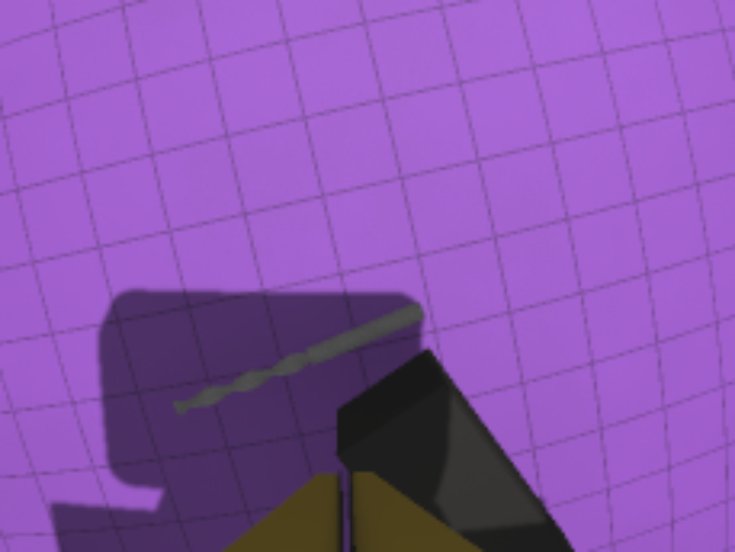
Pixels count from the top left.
Where along the depth axis is point 113,239, counting from the camera?
(a) 16.1 centimetres
(b) 8.7 centimetres
a
Distance, the box near 457,473 to point 17,306?
(a) 11.8 centimetres
(b) 8.0 centimetres
a
Where along the depth axis is the box near 457,473, counting from the camera?
(a) 30.4 centimetres
(b) 20.7 centimetres
(c) 9.6 centimetres
(d) 14.1 centimetres
d
Order point 476,537 and point 621,527 by distance to the camera: which is closest?
(a) point 621,527
(b) point 476,537
b
Point 17,306 is how far from the camera?
(a) 26.2 centimetres
(b) 16.3 centimetres
b
does point 110,325 exceed 40 centimetres in distance from the camera
(a) No
(b) Yes
a
What's the length of the vector from point 110,325 to point 284,168?
(a) 11.9 centimetres
(b) 6.0 centimetres
(c) 23.6 centimetres
b
